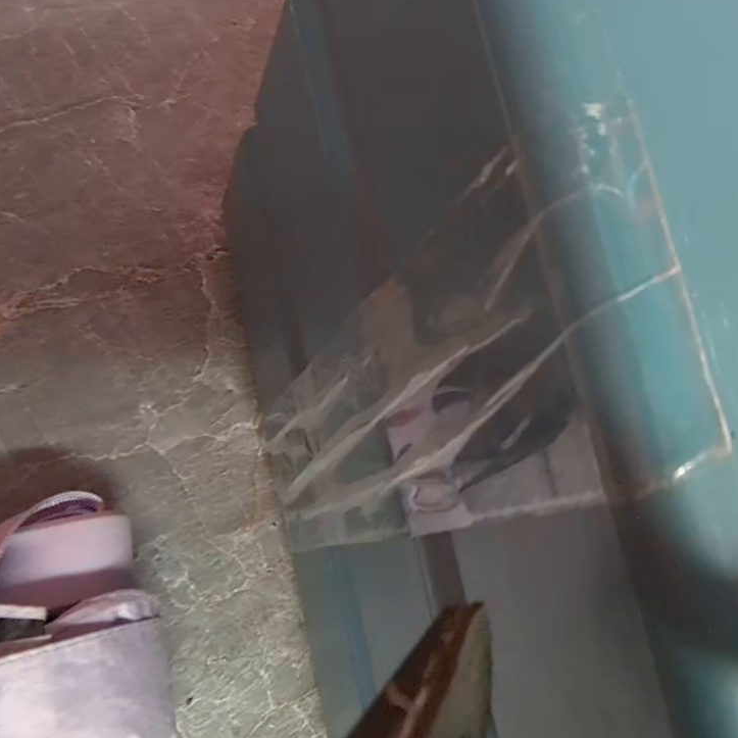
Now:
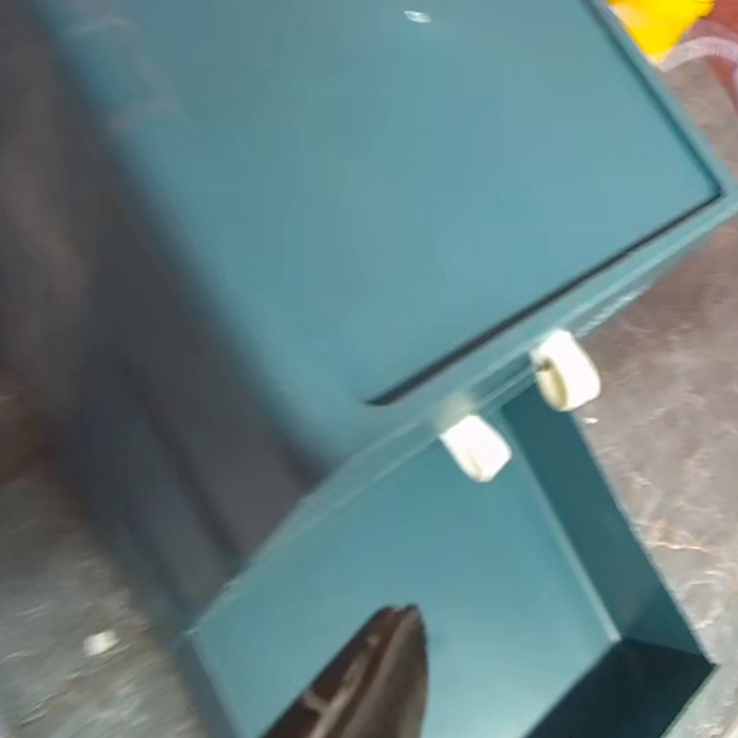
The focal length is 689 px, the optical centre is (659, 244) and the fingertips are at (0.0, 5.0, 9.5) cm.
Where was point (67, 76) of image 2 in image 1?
[605, 345]
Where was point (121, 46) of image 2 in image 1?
[683, 312]
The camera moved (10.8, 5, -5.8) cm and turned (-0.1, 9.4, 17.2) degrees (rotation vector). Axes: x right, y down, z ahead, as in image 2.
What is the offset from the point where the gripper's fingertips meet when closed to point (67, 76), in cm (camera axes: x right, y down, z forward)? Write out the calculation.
Same point in image 1: (605, 345)
Lens distortion: small
With the camera's turn undone = (605, 345) rotated by (0.1, -9.4, -17.2) degrees = (524, 375)
Disparity in x = 524 - 67 = 457 px
Pixels from centre = 524 - 659 = -135 px
Depth = (focal length * move right - pixels from centre * move ahead) / disparity = (689 * 10.8 - (-135) * (-5.8)) / 457 = (7441.2 - 783) / 457 = 6658.2 / 457 = 14.6 cm
Right of the camera: about -12.6 cm
Down from the camera: about -3.4 cm
Offset = (right, down, depth) - fingertips = (-12.6, -3.4, 14.6) - (0.0, 5.0, 9.5) = (-12.6, -8.4, 5.1) cm
Between the fingers? no
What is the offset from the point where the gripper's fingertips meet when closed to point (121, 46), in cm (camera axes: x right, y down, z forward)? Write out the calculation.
Same point in image 1: (683, 312)
Lens distortion: small
With the camera's turn undone = (683, 312) rotated by (0.1, -9.4, -17.2) degrees = (590, 318)
Disparity in x = 590 - 121 = 469 px
Pixels from centre = 590 - 659 = -69 px
Depth = (focal length * move right - pixels from centre * move ahead) / disparity = (689 * 10.8 - (-69) * (-5.8)) / 469 = (7441.2 - 400.2) / 469 = 7041 / 469 = 15.0 cm
Right of the camera: about -11.7 cm
Down from the camera: about -4.1 cm
Offset = (right, down, depth) - fingertips = (-11.7, -4.1, 15.0) - (0.0, 5.0, 9.5) = (-11.7, -9.1, 5.5) cm
Between the fingers? no
